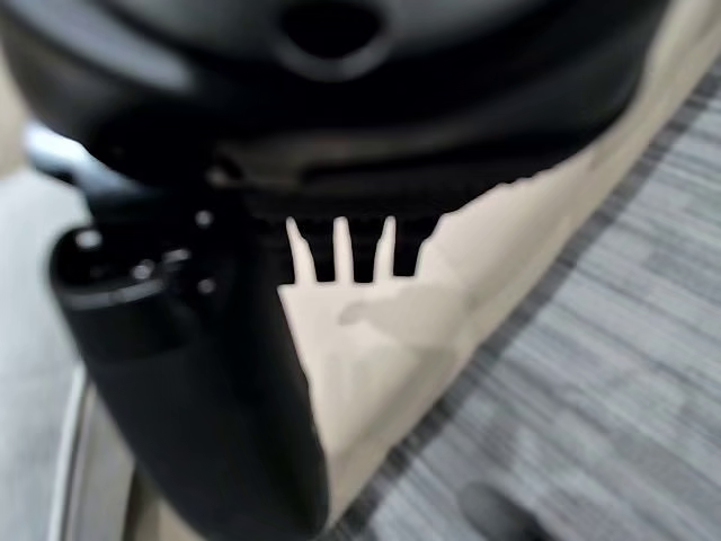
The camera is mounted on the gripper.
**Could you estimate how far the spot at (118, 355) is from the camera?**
It's 6.1 centimeters away.

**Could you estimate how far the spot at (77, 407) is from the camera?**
It's 21.1 centimeters away.

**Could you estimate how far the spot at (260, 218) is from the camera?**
It's 7.7 centimeters away.

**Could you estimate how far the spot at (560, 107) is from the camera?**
It's 5.0 centimeters away.

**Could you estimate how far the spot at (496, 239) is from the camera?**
It's 29.4 centimeters away.

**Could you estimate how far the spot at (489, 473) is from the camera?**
It's 57.8 centimeters away.

